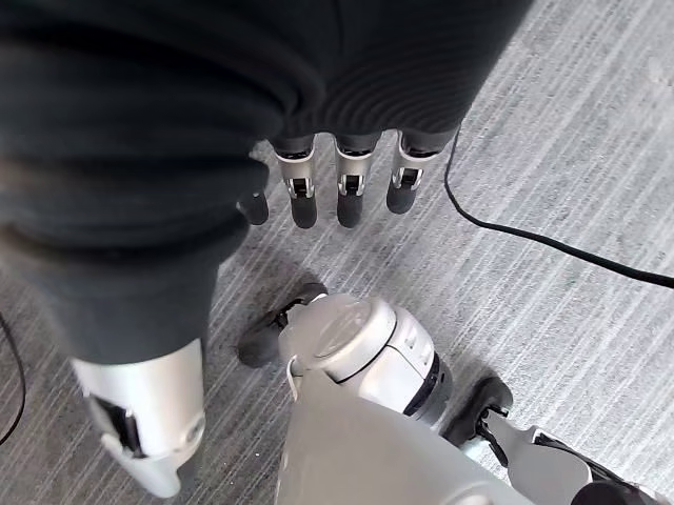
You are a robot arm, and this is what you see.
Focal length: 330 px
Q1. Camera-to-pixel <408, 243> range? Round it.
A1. 56 cm

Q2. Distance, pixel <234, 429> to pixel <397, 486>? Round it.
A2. 53 cm

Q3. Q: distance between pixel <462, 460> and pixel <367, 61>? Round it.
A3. 15 cm

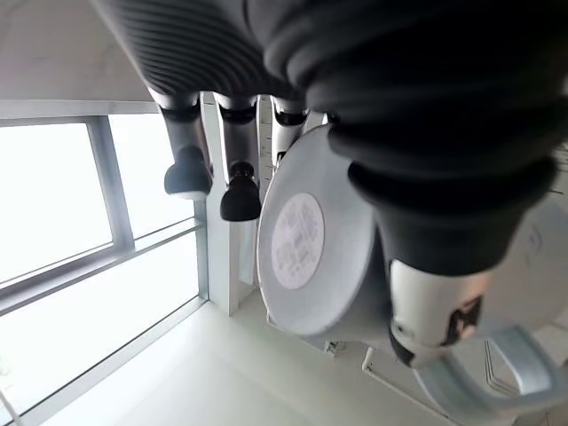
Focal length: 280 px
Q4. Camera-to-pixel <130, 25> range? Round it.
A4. 7 cm

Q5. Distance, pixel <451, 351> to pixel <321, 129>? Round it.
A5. 9 cm

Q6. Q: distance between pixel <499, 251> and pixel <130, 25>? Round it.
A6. 11 cm

